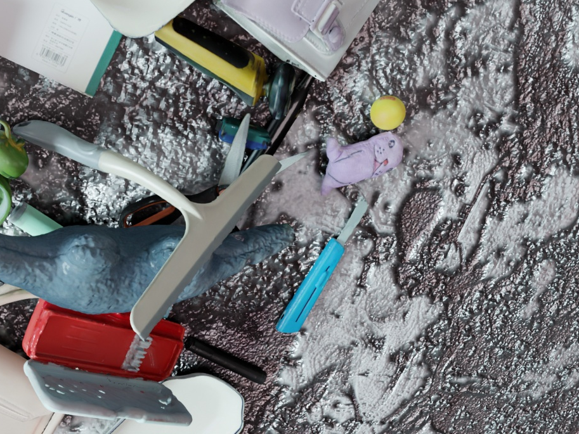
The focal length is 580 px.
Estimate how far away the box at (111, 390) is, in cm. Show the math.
Opposite edges: (23, 343), (173, 365)
Physical size across the view ~ 16.7 cm
Size in the image = sqrt((173 - 23)**2 + (365 - 343)**2) = 152 px
Distance from the camera = focal length * physical size / size in the image = 580 * 16.7 / 152 = 63.7 cm
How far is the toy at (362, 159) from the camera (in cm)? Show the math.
Opposite edges: (326, 166), (402, 158)
Physical size across the view ~ 9.1 cm
Size in the image = sqrt((402 - 326)**2 + (166 - 158)**2) = 76 px
Distance from the camera = focal length * physical size / size in the image = 580 * 9.1 / 76 = 69.4 cm
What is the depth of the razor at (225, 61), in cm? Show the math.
Opposite edges: (155, 32), (289, 99)
Physical size across the view ~ 15.4 cm
Size in the image = sqrt((289 - 155)**2 + (99 - 32)**2) = 150 px
Distance from the camera = focal length * physical size / size in the image = 580 * 15.4 / 150 = 59.5 cm
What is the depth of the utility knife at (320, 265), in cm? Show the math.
Opposite edges: (363, 196), (284, 333)
Physical size across the view ~ 20.6 cm
Size in the image = sqrt((363 - 284)**2 + (333 - 196)**2) = 158 px
Distance from the camera = focal length * physical size / size in the image = 580 * 20.6 / 158 = 75.6 cm
